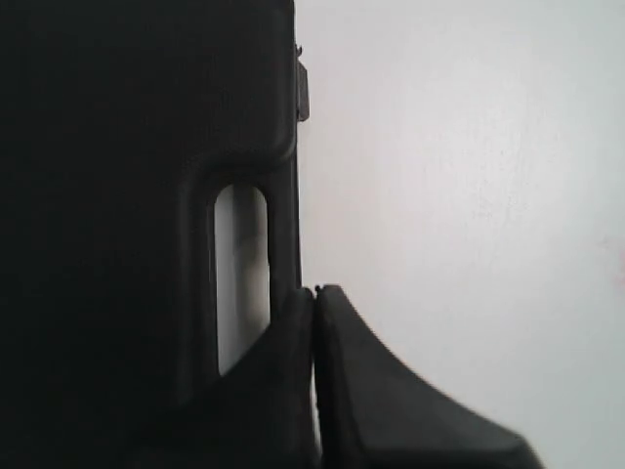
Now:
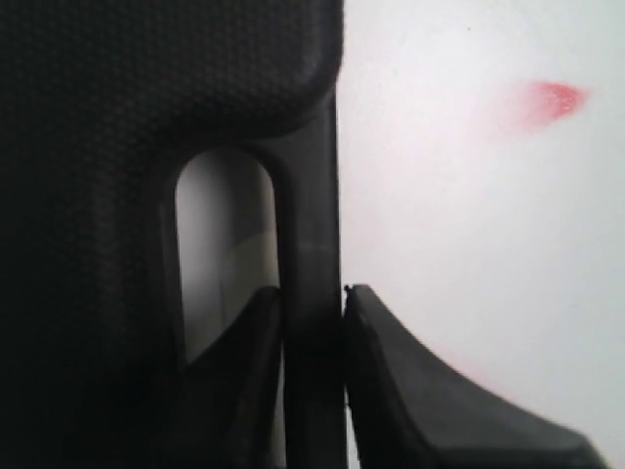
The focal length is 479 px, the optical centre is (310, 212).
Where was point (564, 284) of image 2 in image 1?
out of view
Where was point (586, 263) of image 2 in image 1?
out of view
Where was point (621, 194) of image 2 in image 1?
out of view
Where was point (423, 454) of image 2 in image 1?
on the gripper
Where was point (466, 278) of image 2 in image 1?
out of view
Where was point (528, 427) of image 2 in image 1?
on the gripper
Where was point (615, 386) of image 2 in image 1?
out of view
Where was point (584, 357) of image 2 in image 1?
out of view
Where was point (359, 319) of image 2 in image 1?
on the gripper
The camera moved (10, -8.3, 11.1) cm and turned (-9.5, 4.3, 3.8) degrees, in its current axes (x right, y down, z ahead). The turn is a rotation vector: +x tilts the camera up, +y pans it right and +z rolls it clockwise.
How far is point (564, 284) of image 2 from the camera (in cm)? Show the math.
In image 1: out of view, so can't triangulate
Depth by eye ≈ 15.7 cm
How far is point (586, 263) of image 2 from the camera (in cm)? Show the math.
In image 1: out of view, so can't triangulate
Depth by eye ≈ 15.7 cm
